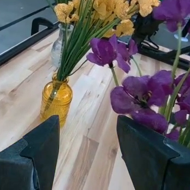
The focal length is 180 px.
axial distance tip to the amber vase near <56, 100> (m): 0.235
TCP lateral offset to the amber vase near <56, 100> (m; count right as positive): -0.042
